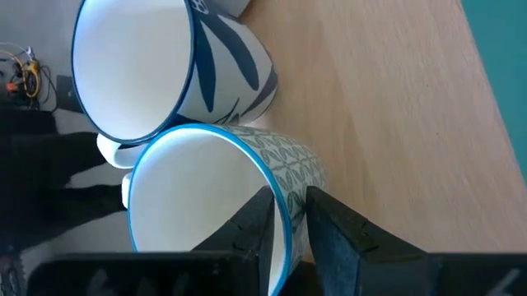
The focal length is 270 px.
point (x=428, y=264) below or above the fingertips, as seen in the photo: Below.
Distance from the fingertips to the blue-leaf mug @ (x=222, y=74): 62 mm.
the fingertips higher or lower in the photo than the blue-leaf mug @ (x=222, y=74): Lower.
